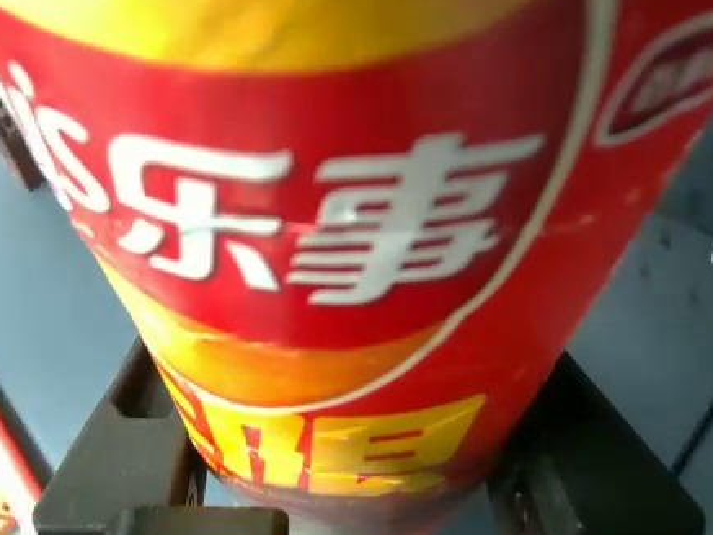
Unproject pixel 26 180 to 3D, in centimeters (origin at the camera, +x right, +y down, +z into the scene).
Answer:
(-23.4, -6.2, 35.7)

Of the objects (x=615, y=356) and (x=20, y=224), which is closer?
(x=615, y=356)

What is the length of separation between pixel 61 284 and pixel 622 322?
347 millimetres

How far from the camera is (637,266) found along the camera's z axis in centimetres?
31.5

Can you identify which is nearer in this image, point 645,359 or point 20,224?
point 645,359

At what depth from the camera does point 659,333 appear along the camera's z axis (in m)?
0.32

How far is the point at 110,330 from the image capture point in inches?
12.28

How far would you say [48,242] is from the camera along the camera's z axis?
1.200 ft

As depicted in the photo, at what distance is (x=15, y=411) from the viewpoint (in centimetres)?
27.2

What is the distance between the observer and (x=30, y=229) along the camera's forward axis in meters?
0.38

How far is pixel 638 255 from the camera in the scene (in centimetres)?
31.0

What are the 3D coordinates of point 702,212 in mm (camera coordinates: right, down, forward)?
(166, -26, 278)

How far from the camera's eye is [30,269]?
34.8 cm

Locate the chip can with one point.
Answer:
(318, 225)

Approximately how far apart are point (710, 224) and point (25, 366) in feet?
1.22

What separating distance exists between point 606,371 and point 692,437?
4.6cm

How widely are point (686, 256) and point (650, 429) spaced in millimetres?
91
